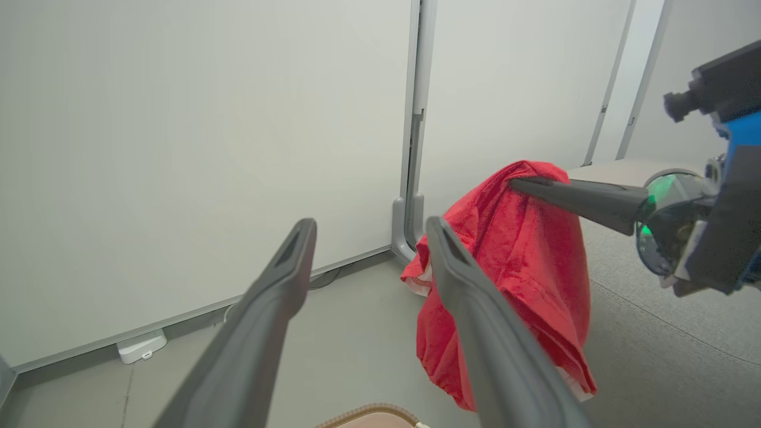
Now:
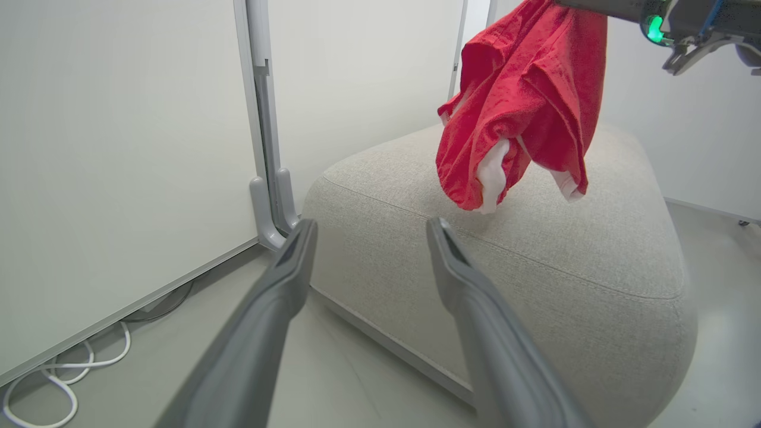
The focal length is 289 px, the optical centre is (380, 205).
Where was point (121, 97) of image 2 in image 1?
[330, 135]
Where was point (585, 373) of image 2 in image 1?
[669, 414]
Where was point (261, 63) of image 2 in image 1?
[419, 111]
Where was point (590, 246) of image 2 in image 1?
[696, 304]
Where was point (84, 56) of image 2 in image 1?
[316, 109]
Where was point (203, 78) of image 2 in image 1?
[379, 124]
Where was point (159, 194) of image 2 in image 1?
[337, 200]
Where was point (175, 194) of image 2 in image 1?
[345, 202]
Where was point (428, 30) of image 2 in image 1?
[573, 76]
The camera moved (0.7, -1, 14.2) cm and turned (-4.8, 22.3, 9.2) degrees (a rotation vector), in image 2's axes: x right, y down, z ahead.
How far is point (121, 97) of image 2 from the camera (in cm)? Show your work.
In image 1: (330, 135)
Lens distortion: too large to triangulate
Depth by eye: about 43.4 cm
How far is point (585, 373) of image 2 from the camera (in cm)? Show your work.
In image 1: (669, 414)
Lens distortion: too large to triangulate
Depth by eye: about 28.8 cm
